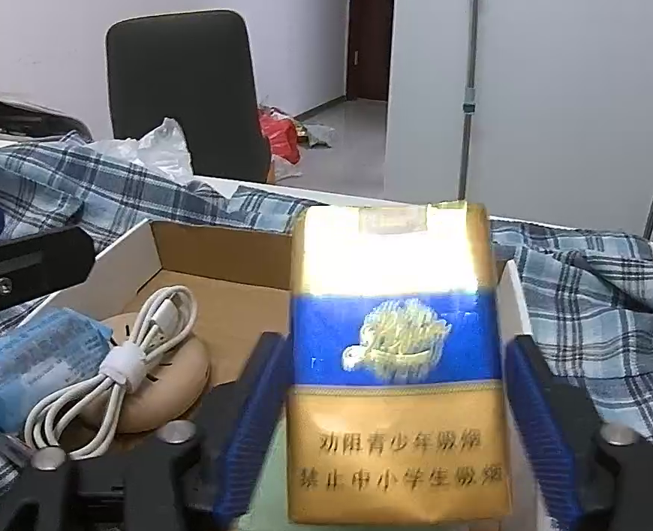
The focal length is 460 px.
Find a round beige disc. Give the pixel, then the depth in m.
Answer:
[168, 381], 0.207 m

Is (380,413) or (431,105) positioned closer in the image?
(380,413)

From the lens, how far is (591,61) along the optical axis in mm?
1010

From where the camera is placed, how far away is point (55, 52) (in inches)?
56.76

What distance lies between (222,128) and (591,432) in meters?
1.08

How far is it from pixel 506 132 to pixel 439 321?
126.3 cm

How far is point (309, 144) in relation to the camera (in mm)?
3033

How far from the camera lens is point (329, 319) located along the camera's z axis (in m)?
0.12

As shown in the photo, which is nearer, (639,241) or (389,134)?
(639,241)

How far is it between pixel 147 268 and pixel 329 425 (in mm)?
238

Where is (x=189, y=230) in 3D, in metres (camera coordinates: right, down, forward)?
(-0.091, -0.022, 0.296)

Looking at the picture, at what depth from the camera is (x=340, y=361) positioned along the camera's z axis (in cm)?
11.1

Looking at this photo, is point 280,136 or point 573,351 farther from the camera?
point 280,136

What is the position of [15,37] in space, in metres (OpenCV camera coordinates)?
(-1.176, -0.773, 1.246)

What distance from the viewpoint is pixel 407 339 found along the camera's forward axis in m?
0.11

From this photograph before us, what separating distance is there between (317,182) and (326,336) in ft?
7.98

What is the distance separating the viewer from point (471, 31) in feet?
3.63

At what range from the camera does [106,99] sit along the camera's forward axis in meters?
1.77
